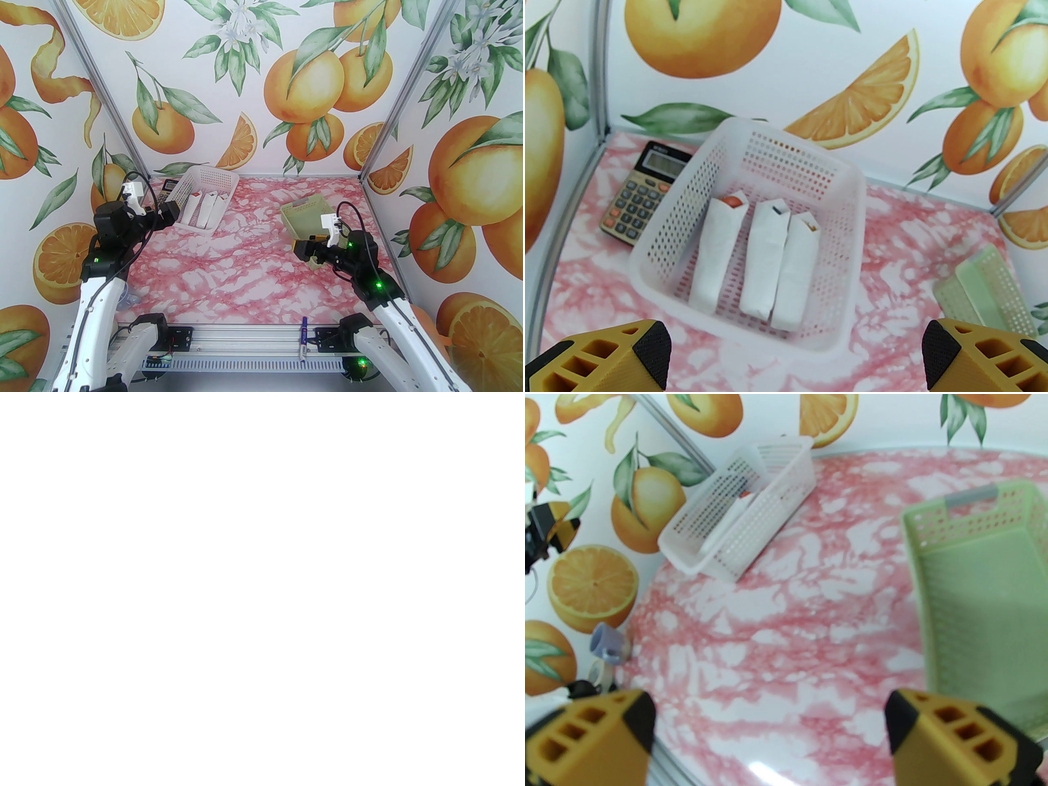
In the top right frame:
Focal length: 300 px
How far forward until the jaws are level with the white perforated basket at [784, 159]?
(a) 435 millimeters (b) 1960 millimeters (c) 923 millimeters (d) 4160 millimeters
a
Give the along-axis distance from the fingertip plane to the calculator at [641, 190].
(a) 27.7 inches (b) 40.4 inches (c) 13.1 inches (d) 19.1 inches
c
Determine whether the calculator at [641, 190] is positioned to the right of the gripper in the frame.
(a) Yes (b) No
b
